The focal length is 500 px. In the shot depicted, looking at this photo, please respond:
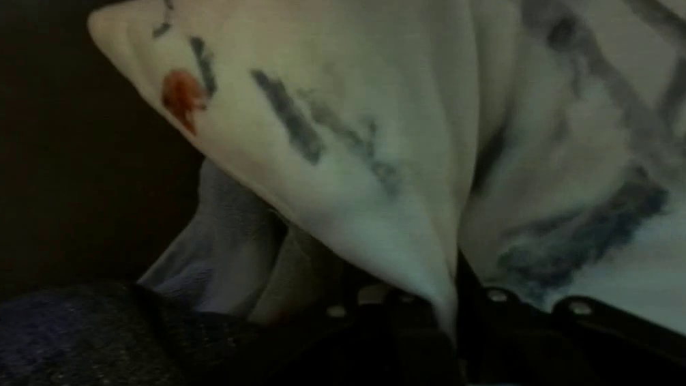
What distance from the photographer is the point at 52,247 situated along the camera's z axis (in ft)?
1.082

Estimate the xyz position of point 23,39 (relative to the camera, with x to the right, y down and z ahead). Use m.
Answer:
(-0.208, -0.099, 0.327)

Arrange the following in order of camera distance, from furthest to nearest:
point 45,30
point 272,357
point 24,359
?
point 45,30 → point 24,359 → point 272,357

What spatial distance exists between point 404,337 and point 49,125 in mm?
318

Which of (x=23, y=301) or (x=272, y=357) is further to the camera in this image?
(x=23, y=301)

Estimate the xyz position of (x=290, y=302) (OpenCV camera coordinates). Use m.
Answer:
(-0.036, 0.076, 0.343)

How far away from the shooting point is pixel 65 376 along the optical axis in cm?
26.5

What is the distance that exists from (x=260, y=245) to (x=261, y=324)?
0.185 feet

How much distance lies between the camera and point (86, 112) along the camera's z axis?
341 mm

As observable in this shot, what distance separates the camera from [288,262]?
34.6cm

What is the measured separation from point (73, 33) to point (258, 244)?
0.188m

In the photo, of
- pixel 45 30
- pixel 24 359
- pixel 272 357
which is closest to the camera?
pixel 272 357

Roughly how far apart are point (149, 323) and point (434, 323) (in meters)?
0.238

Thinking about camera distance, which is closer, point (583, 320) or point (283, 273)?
point (583, 320)

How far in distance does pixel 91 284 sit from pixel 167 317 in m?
0.057

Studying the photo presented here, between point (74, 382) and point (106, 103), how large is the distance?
0.605ft

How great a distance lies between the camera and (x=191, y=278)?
0.360 meters

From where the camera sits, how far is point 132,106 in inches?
13.95

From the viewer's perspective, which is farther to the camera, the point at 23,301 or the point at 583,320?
the point at 23,301

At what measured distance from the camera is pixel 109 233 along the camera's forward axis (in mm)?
344

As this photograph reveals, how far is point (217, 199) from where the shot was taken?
365 millimetres

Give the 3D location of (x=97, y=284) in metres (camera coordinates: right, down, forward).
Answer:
(-0.160, 0.060, 0.322)

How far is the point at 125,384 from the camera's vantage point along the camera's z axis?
0.273 metres
